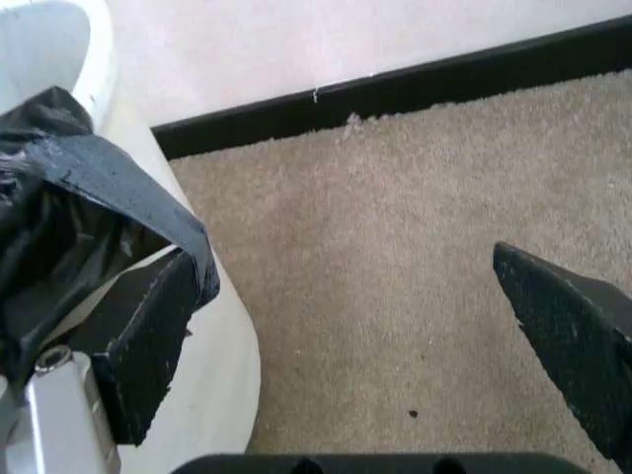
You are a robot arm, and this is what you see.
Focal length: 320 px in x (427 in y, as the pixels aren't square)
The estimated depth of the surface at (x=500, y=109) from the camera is 41.5 centimetres.
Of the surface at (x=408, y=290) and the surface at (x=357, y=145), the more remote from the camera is the surface at (x=357, y=145).
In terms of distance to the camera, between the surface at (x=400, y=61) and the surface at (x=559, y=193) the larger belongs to the surface at (x=400, y=61).
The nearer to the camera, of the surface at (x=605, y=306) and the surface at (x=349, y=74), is the surface at (x=605, y=306).
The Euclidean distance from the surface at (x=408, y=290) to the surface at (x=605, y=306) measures 27.6 centimetres.
